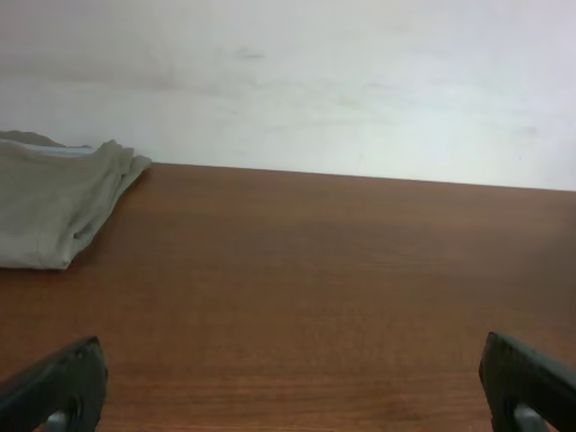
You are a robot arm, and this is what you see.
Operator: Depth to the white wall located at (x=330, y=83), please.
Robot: 571 mm, roughly.
